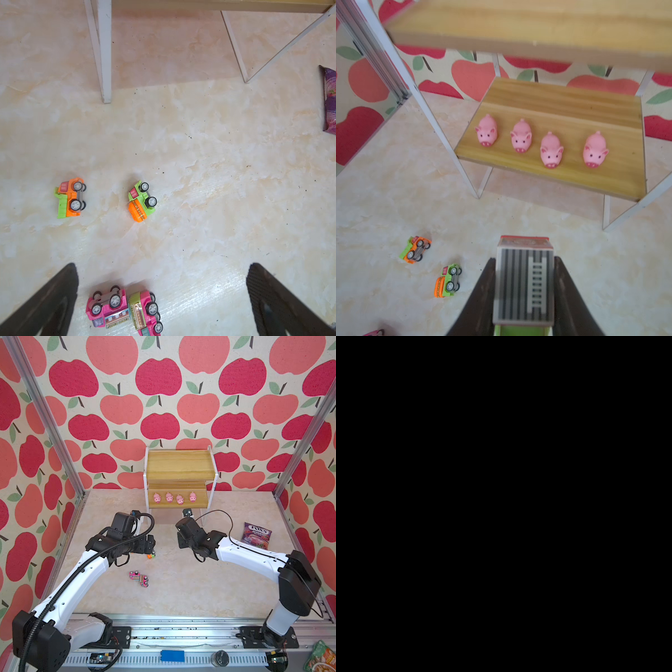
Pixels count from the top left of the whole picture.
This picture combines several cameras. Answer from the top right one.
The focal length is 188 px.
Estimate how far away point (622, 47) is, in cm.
12.2
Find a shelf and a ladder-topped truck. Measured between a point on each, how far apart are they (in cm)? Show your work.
Shelf: pixel (572, 96), depth ~ 35.9 cm
Ladder-topped truck: pixel (524, 285), depth ~ 7.9 cm
Offset in the image plane ~ 18.7 cm
Depth offset = 35.9 - 7.9 = 28.0 cm
Straight-line distance = sqrt(offset in the image plane**2 + depth offset**2) = sqrt(18.7**2 + 28.0**2) = 33.7 cm
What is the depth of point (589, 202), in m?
0.416
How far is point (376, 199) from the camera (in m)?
0.450
